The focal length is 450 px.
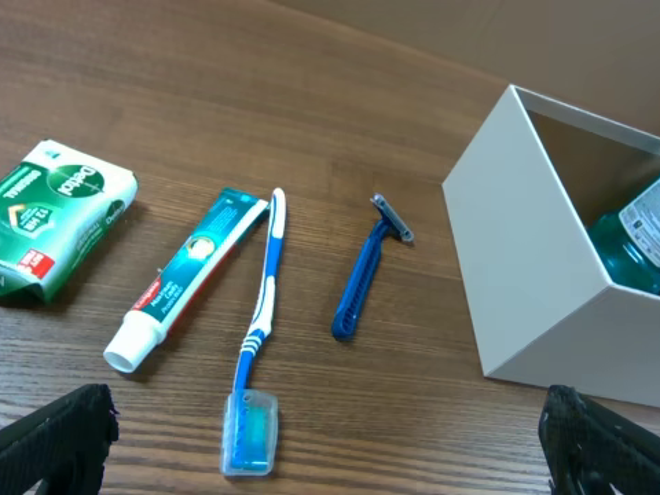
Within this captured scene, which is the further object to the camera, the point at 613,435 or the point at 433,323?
the point at 433,323

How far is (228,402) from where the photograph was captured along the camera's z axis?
0.691 feet

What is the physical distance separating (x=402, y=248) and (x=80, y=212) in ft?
0.680

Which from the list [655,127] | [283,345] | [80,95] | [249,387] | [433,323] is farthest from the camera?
[655,127]

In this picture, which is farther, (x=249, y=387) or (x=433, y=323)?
(x=433, y=323)

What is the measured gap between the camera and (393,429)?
0.236 meters

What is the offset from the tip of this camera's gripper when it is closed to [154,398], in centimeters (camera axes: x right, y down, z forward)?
(-8.1, 3.6, 11.2)

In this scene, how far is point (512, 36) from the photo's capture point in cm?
57.8

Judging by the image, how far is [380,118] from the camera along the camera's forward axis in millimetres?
437

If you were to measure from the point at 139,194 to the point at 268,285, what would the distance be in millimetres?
105

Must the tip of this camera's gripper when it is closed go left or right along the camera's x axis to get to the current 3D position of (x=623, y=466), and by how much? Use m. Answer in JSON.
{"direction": "right", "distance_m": 0.047}

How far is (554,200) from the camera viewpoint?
248 mm

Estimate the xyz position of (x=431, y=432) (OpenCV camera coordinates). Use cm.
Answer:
(5.5, 10.1, 24.2)

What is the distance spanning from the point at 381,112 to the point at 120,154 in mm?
253

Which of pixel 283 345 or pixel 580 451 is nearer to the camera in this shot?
pixel 580 451

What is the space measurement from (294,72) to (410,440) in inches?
13.94

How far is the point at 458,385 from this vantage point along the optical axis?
0.266 metres

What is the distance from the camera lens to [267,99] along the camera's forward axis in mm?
395

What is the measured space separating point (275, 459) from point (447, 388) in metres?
0.111

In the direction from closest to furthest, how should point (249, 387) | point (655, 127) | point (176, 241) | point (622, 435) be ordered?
1. point (622, 435)
2. point (249, 387)
3. point (176, 241)
4. point (655, 127)

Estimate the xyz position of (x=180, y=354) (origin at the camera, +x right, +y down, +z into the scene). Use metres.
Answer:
(-0.075, 0.054, 0.225)

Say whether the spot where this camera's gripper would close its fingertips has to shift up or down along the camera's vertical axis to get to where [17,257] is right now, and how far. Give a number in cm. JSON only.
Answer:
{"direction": "up", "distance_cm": 2.9}

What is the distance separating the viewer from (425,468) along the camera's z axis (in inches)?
8.95

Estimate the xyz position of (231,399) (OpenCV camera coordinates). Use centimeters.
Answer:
(-4.7, 7.2, 21.1)

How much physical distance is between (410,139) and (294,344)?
259 mm

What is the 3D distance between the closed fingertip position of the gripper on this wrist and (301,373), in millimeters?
149

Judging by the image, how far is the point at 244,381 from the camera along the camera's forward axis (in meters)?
0.219
